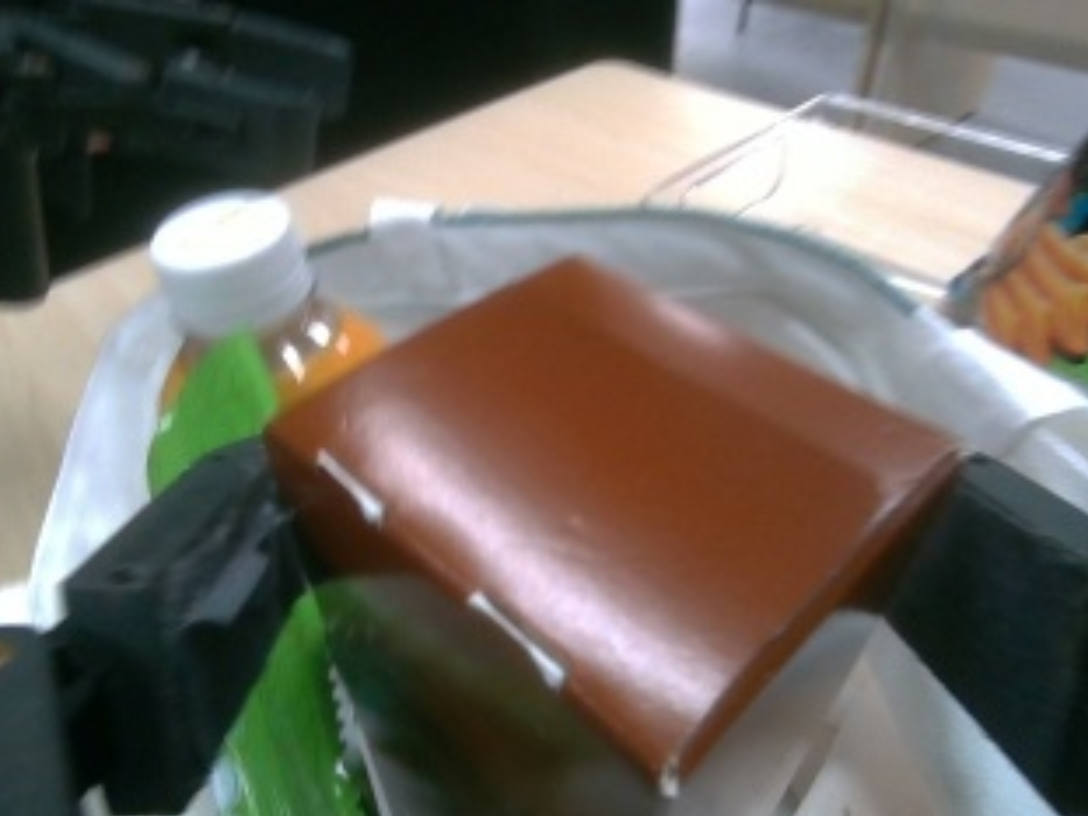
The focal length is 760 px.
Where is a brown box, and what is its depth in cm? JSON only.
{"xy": [641, 488], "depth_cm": 6.9}
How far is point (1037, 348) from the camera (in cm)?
28.5
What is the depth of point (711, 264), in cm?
19.0
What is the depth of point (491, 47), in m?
1.466
